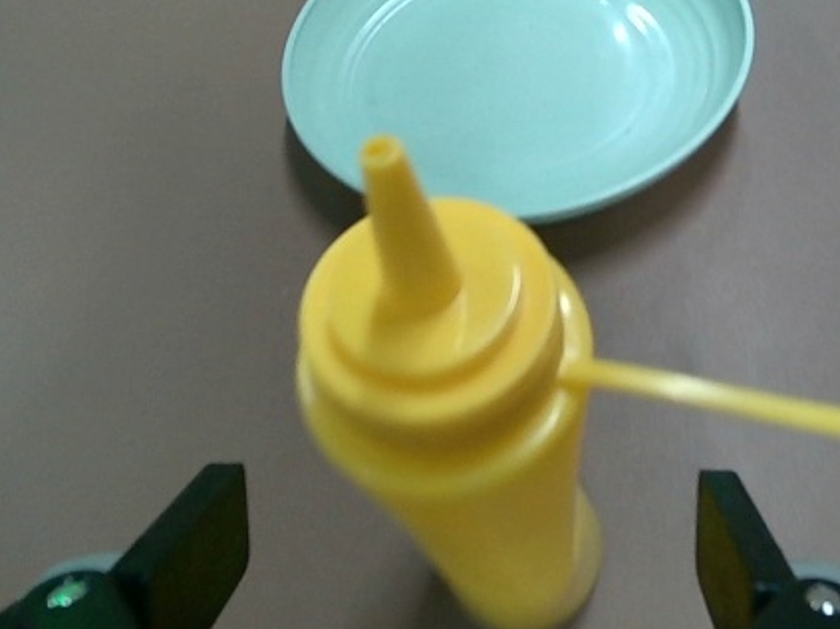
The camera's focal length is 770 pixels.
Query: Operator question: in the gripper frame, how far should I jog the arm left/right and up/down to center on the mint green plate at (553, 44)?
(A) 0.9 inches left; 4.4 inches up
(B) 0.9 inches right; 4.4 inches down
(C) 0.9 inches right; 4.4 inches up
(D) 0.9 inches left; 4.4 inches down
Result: (C)
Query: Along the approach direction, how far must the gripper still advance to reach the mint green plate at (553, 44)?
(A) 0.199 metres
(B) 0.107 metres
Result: (A)
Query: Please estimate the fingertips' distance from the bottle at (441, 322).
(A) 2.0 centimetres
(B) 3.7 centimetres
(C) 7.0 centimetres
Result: (C)
